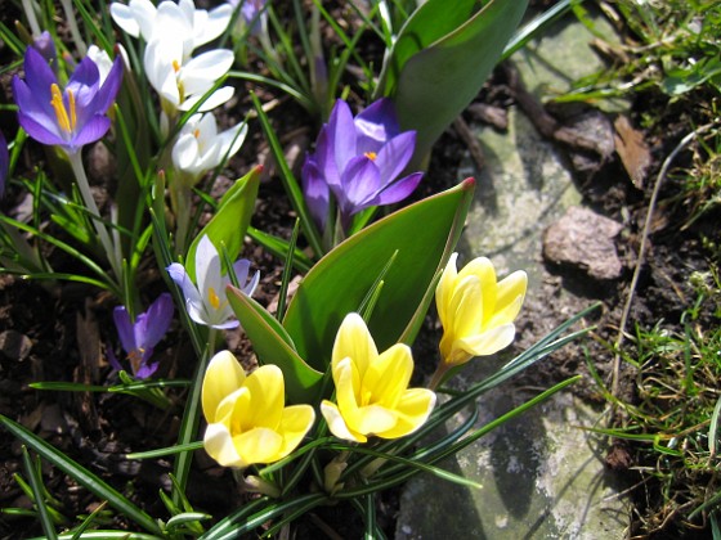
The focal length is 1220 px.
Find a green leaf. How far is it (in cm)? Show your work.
Location: (366, 269)
Endpoints: (296, 346), (471, 197)
Size in the image = √((471 - 296)² + (346 - 197)²) = 230 px
Actual size ≈ 8.9 cm
Depth = focal length × actual size / size in the image = 1220 × 8.9 / 230 = 47.2 cm
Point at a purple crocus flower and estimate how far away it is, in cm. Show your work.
Location: (358, 162)
Endpoints: (313, 216), (397, 118)
Size in the image = √((397 - 313)² + (216 - 118)²) = 129 px
Actual size ≈ 5.3 cm
Depth = focal length × actual size / size in the image = 1220 × 5.3 / 129 = 50.1 cm
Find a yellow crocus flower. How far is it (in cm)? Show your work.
Location: (372, 387)
Endpoints: (344, 319), (395, 437)
Size in the image = √((395 - 344)² + (437 - 319)²) = 129 px
Actual size ≈ 4.5 cm
Depth = focal length × actual size / size in the image = 1220 × 4.5 / 129 = 42.6 cm
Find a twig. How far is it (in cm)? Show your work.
Location: (644, 250)
Endpoints: (613, 396), (688, 134)
Size in the image = √((688 - 613)² + (396 - 134)²) = 273 px
Actual size ≈ 13.6 cm
Depth = focal length × actual size / size in the image = 1220 × 13.6 / 273 = 60.8 cm
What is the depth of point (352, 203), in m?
0.499
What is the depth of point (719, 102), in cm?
61.6
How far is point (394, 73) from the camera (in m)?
0.552
